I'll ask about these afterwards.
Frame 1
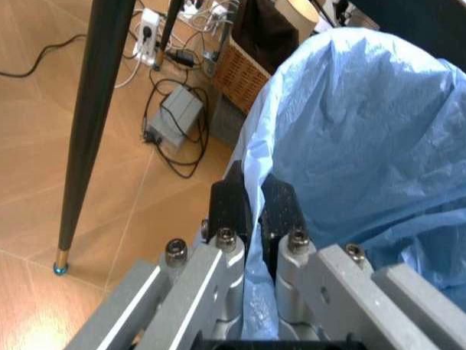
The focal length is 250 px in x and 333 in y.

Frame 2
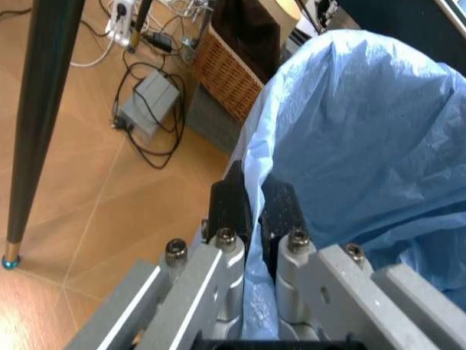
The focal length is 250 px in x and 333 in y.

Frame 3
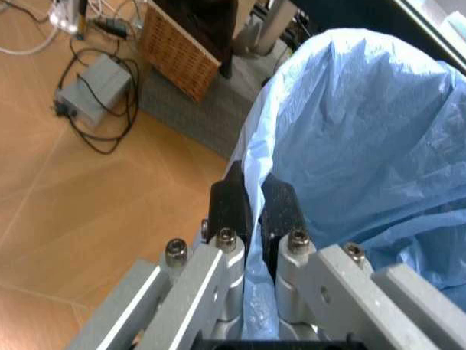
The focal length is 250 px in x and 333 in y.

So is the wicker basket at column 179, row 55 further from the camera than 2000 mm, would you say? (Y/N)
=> N
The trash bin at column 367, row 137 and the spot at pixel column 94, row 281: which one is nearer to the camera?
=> The trash bin at column 367, row 137
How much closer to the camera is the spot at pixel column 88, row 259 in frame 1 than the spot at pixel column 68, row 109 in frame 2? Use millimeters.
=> 133 mm
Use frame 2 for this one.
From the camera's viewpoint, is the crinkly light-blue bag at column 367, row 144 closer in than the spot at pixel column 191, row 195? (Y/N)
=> Y
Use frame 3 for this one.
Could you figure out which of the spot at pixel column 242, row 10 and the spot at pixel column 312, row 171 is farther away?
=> The spot at pixel column 242, row 10
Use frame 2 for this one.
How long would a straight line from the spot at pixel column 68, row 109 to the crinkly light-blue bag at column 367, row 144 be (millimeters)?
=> Approx. 954 mm
